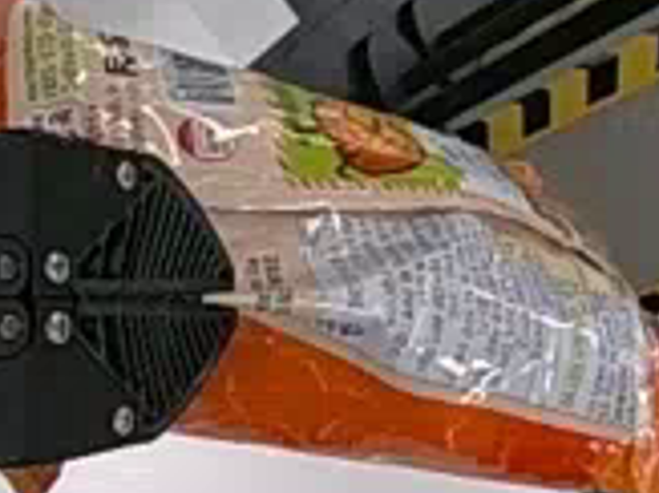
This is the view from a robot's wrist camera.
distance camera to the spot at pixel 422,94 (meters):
2.28
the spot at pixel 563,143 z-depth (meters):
2.19
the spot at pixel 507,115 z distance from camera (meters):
2.20
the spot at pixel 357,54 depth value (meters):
2.24
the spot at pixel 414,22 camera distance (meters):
2.53
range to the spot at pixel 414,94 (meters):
2.28
